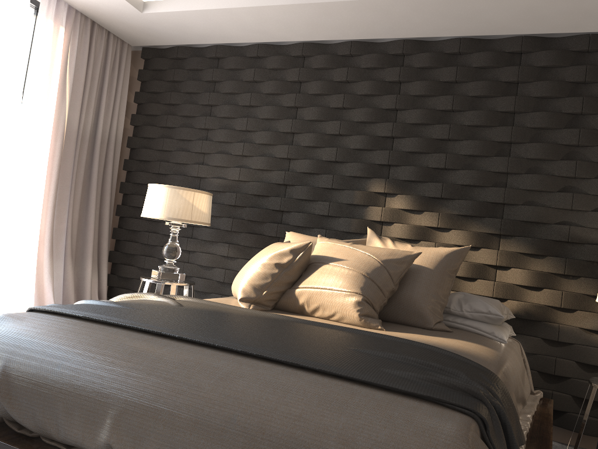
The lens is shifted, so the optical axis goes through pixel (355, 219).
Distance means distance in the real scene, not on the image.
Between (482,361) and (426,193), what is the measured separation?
4.97 feet

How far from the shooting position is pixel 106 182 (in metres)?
4.36

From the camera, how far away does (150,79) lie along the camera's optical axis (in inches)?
176

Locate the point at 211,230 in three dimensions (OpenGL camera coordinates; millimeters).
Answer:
(-1134, -88, -4034)

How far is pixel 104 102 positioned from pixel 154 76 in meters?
0.48

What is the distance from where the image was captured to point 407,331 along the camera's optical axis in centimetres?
245

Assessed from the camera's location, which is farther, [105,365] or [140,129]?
[140,129]

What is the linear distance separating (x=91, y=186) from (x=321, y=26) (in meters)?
2.26

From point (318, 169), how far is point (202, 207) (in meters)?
0.87

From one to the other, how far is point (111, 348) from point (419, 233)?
2188 mm

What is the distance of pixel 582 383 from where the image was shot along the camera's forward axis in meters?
2.99

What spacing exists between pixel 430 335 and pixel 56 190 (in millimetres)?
2995

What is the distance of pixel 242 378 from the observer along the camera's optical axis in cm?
148

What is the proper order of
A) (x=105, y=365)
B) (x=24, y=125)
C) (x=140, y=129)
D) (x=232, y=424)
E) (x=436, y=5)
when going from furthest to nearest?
(x=140, y=129), (x=24, y=125), (x=436, y=5), (x=105, y=365), (x=232, y=424)

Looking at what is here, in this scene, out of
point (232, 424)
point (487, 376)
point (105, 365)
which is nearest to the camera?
point (232, 424)

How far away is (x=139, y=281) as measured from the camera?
424 centimetres

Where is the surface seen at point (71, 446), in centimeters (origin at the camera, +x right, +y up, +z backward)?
(-86, -69, -156)

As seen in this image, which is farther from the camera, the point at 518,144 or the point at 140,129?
the point at 140,129

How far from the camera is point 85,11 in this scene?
391cm

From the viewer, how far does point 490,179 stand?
3.32 metres

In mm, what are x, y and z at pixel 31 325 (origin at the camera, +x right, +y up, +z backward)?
(-1152, -378, -1825)

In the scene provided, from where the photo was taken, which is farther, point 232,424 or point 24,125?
point 24,125

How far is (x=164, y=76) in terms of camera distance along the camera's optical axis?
4.41 metres
